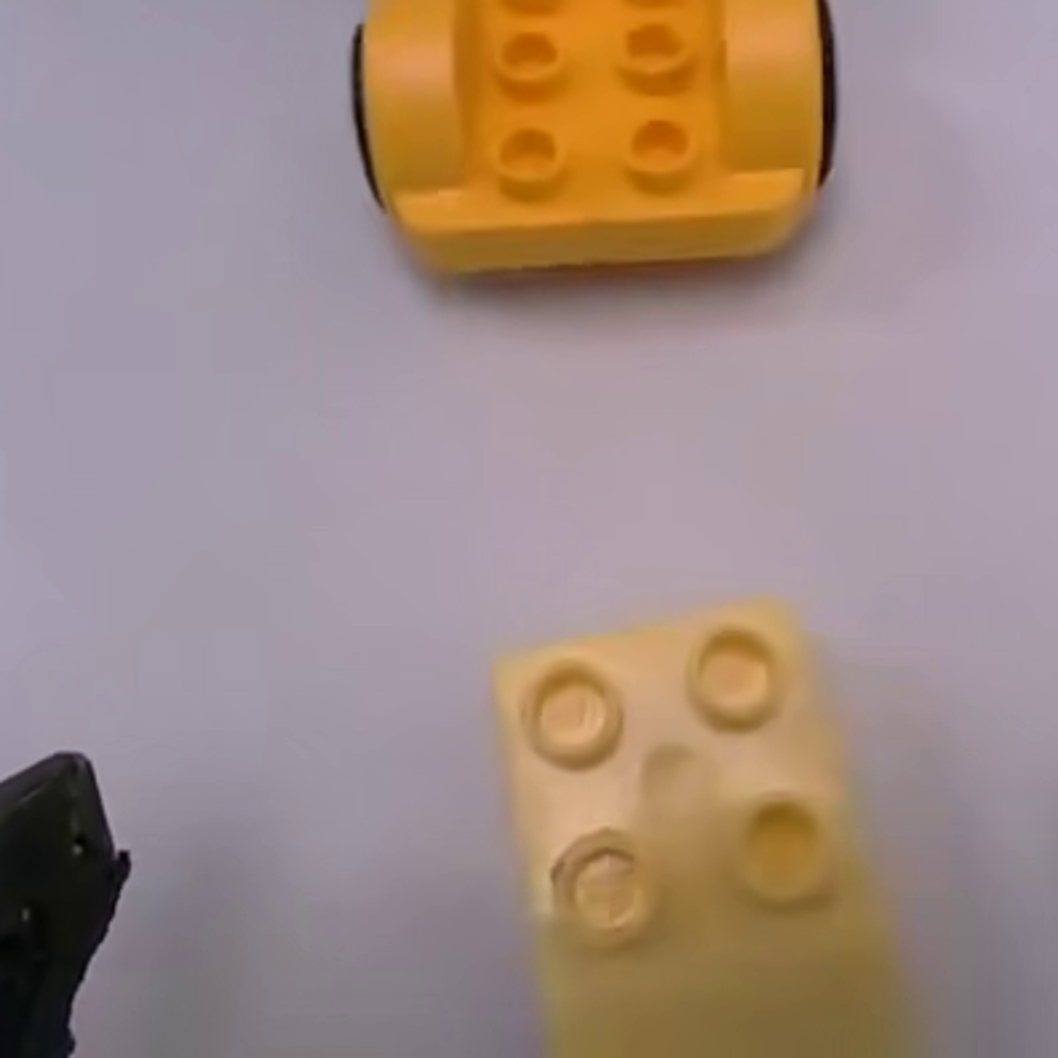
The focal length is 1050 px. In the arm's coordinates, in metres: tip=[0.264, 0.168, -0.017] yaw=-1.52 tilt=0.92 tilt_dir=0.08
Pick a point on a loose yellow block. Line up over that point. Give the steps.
Loose yellow block: at (677, 789)
Where the gripper would land: (621, 817)
Offset right in the picture ≈ 0.005 m
Offset up in the picture ≈ 0.003 m
Picture right, in the arm's axes = (cos(yaw), sin(yaw)) = (cos(-1.52), sin(-1.52)) = (0.051, -0.999)
Picture up, in the arm's axes = (-sin(yaw), cos(yaw)) = (0.999, 0.051)
Move = offset right * picture right + offset up * picture up = 0.005 * (0.051, -0.999) + 0.003 * (0.999, 0.051) = (0.003, -0.005) m
Goal = tip + move = (0.264, 0.168) + (0.003, -0.005) = (0.267, 0.163) m
Length of the move = sqrt(0.003^2 + (-0.005)^2) = 0.006 m
Lined up before the move (within 0.02 m)? 0.006 < 0.02, so yes
